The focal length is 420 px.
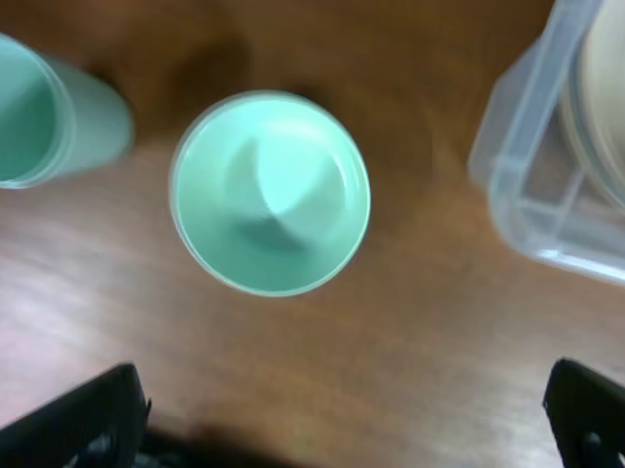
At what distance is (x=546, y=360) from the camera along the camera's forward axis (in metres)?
0.295

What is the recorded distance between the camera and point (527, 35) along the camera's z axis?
0.256 m

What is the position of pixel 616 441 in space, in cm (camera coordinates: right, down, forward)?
(5.3, 3.6, 6.8)

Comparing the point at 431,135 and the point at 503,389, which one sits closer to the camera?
the point at 431,135

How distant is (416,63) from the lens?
26.9 centimetres

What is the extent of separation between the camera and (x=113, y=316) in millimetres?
335

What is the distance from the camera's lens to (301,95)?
28.3 cm

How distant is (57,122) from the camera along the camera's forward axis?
303 mm

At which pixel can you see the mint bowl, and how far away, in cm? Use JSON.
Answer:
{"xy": [272, 195], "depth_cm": 29.8}

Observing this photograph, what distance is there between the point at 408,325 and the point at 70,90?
255 millimetres

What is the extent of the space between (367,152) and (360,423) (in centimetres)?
20.6

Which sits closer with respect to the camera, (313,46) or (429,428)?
(313,46)

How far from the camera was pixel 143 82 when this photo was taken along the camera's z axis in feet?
0.973

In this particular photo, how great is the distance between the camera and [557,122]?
0.263 m

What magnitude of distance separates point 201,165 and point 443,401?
0.244 m

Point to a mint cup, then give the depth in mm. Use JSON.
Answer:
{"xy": [11, 105], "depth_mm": 277}

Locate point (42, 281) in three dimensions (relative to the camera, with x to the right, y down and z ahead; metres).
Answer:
(-0.203, 0.036, 0.337)

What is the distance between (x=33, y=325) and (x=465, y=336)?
13.00 inches
